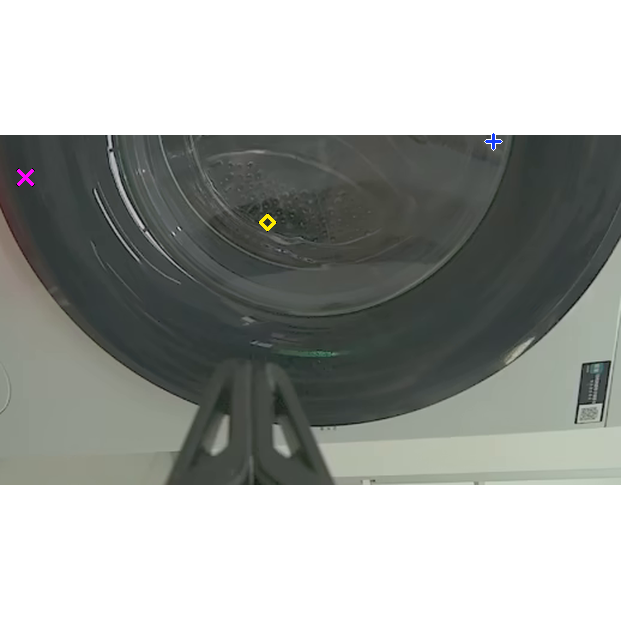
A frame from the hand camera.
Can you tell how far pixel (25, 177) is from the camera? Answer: 41.5cm.
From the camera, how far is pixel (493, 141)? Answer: 45.1cm.
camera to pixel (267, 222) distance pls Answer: 49.7cm.
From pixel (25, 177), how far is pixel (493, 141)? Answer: 34.7cm.
